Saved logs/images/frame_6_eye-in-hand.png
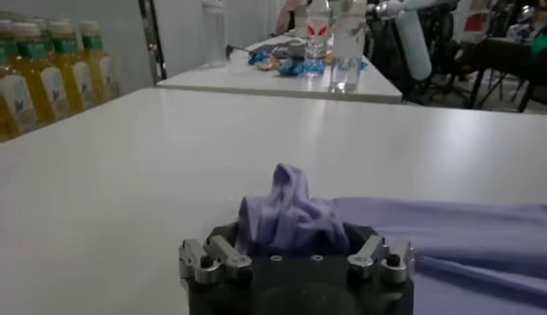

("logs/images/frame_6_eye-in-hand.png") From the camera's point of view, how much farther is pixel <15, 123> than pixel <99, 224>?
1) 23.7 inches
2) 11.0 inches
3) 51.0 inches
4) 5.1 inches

2) 11.0 inches

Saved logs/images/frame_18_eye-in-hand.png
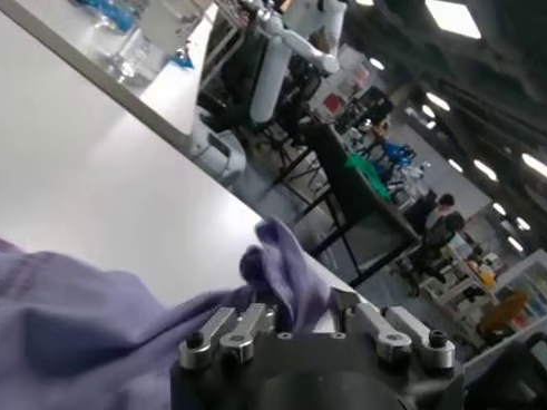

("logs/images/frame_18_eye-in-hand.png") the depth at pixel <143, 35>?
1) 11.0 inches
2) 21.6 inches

2) 21.6 inches

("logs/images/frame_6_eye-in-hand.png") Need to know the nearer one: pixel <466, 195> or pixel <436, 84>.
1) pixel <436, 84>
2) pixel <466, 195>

2) pixel <466, 195>

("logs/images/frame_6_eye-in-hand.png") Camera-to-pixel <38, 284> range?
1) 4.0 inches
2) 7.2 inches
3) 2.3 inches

2) 7.2 inches

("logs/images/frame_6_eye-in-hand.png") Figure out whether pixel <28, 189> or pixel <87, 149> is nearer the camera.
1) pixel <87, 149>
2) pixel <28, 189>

2) pixel <28, 189>

